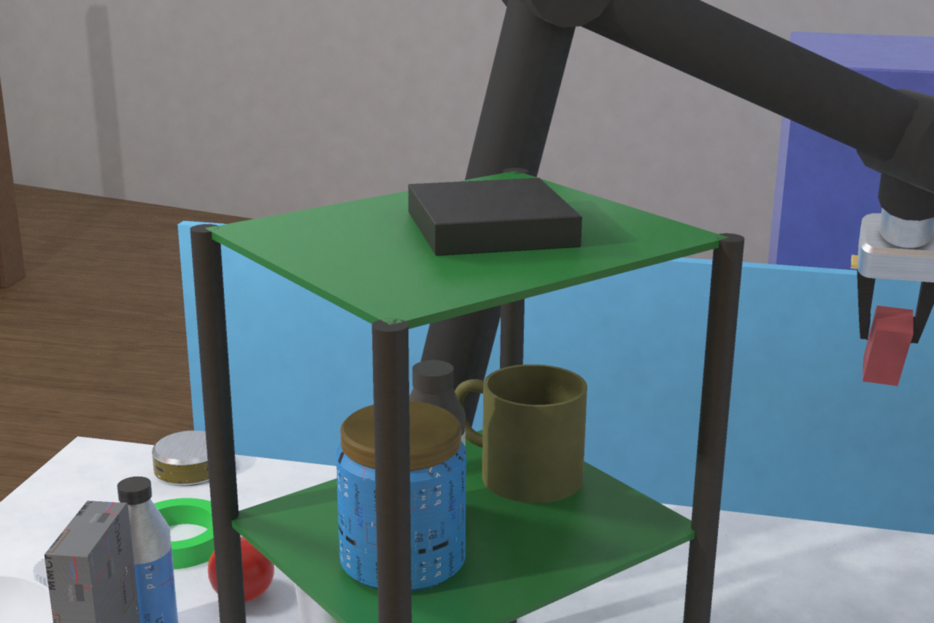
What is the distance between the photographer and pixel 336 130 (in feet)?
15.41

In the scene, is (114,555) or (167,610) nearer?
(114,555)

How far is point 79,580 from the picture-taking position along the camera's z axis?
38.74 inches

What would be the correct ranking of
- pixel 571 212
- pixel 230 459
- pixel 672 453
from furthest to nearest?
pixel 672 453 → pixel 230 459 → pixel 571 212

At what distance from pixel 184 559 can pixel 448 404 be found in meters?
0.52

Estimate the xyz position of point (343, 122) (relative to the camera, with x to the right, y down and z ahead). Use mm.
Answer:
(-473, -723, 4673)

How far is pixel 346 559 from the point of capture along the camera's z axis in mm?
837

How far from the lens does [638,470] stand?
70.55 inches

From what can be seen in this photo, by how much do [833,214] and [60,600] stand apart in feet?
5.49

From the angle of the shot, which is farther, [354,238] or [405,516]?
[354,238]

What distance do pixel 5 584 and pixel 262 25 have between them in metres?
3.79

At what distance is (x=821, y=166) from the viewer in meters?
2.24

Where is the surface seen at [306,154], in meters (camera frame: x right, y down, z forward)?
(-0.630, -0.616, 4.791)

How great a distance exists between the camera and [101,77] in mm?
5100

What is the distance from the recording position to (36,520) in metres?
1.37

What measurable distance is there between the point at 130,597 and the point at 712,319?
573mm

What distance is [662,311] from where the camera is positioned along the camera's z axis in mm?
1700
